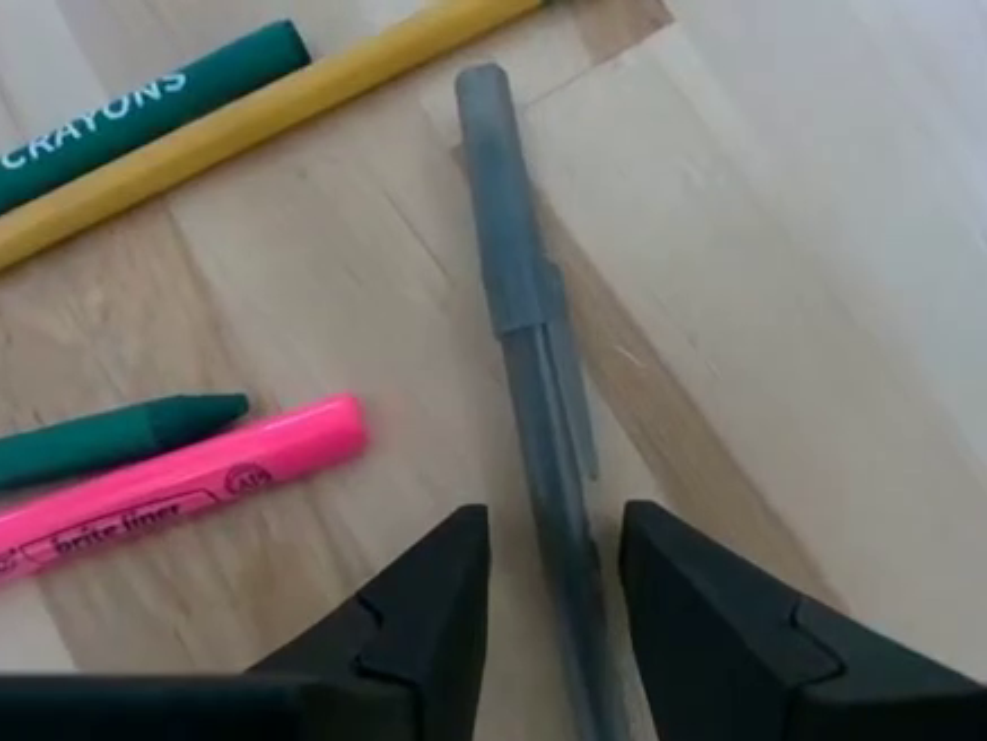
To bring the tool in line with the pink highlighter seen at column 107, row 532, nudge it left.
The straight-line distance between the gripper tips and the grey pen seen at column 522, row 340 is 3.2 centimetres.
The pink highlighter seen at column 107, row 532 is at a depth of 9.4 centimetres.
